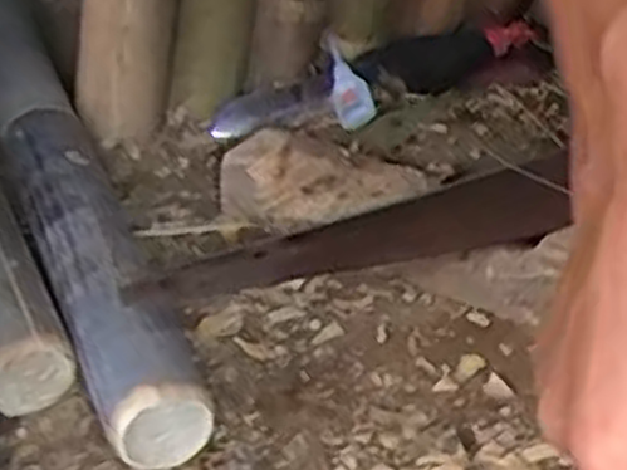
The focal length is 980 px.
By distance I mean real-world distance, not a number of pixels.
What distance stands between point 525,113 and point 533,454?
39.2 centimetres

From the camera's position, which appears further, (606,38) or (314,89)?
(314,89)

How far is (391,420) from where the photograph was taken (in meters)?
0.596

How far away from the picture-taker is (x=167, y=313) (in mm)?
588

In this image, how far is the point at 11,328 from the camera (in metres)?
0.582

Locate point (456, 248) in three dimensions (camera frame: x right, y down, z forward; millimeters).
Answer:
(98, 9, 665)

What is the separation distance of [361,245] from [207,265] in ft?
0.341

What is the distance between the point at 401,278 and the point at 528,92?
0.300m

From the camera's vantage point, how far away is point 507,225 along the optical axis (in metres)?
0.678

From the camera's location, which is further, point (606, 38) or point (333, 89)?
point (333, 89)

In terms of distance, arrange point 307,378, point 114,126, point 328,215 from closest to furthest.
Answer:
point 307,378
point 328,215
point 114,126

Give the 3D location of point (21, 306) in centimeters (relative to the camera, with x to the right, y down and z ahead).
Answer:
(-17.2, 4.2, 60.0)

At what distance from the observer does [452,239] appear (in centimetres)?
66.9

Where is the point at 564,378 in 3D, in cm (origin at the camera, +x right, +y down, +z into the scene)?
(7.8, 4.5, 30.1)

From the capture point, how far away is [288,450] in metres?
0.582

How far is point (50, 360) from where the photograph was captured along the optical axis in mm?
591

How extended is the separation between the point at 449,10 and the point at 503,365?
1.464ft

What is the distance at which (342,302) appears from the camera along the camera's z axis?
67.9 centimetres

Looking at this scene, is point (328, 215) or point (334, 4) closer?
point (328, 215)

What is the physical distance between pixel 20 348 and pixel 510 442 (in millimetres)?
286

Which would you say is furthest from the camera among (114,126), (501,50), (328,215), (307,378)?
(501,50)

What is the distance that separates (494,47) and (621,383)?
68.2 cm

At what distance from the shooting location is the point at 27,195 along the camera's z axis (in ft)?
2.286
